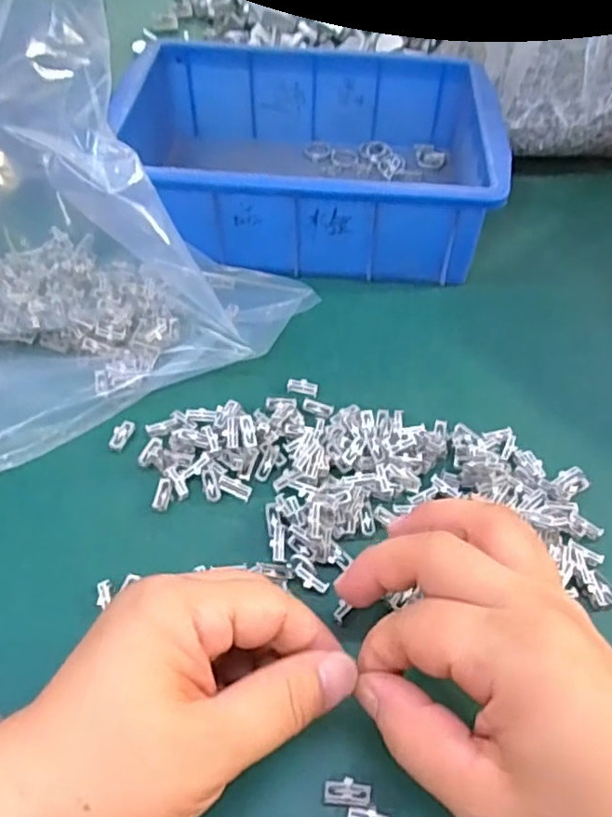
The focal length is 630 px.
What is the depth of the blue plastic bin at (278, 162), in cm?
42.9
